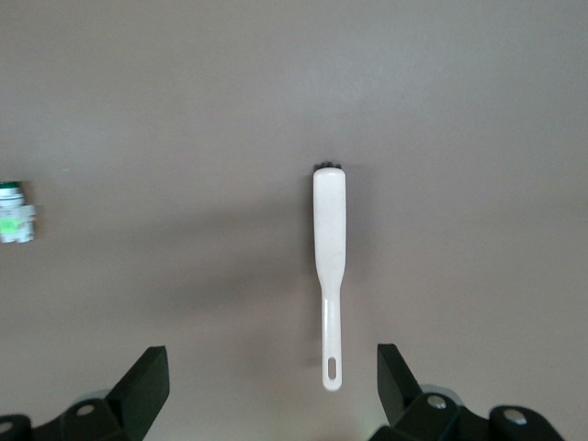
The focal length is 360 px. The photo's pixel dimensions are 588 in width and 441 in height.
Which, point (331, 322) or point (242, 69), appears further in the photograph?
point (331, 322)

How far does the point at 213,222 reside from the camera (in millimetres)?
486

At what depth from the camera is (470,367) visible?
1.721 ft

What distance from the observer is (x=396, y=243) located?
484 millimetres

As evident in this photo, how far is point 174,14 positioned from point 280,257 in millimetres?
333

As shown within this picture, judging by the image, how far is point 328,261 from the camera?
0.454 meters

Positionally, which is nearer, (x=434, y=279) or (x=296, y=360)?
(x=434, y=279)

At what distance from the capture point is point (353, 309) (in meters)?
0.508

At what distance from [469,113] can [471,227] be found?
0.148 meters

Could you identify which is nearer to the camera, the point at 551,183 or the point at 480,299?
the point at 551,183

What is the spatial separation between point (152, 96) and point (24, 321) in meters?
0.394

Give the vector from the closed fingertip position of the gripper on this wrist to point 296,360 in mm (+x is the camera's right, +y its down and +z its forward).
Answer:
(11, 148, 368)

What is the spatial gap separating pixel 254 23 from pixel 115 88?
19.4cm

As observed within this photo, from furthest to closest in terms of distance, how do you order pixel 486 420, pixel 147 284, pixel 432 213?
pixel 147 284
pixel 432 213
pixel 486 420

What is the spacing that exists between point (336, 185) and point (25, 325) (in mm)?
512

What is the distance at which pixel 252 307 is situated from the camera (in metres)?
0.514

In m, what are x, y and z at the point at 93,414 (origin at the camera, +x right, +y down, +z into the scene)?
(-0.060, 0.057, 0.104)

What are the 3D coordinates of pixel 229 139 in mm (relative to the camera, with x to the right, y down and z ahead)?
(-87, -107, 459)

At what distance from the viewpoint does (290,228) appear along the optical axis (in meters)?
0.484

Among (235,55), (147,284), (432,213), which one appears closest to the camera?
(235,55)

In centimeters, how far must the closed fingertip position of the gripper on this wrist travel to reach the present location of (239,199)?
33.3

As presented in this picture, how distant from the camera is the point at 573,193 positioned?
45.9cm

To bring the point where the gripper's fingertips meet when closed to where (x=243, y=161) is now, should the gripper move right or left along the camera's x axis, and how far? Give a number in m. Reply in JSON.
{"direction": "left", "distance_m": 0.059}

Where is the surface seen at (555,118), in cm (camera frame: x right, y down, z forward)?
(32.2, -12.9, 43.8)

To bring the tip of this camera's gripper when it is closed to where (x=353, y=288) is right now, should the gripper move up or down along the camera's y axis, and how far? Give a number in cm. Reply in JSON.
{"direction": "down", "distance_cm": 3.5}

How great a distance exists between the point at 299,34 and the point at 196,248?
30.8 centimetres

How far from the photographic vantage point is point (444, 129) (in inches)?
17.56
